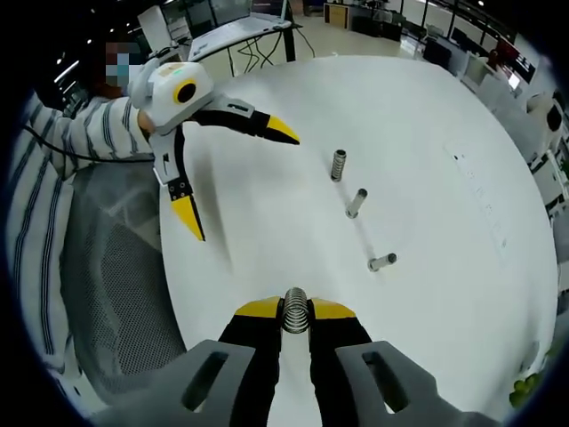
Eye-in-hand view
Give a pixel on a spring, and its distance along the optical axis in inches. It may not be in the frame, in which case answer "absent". [295, 310], 4.1 in
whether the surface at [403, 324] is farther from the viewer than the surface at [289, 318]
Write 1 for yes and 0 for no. 1
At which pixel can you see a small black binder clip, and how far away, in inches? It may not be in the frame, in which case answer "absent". absent
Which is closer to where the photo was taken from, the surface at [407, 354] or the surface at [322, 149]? surface at [407, 354]
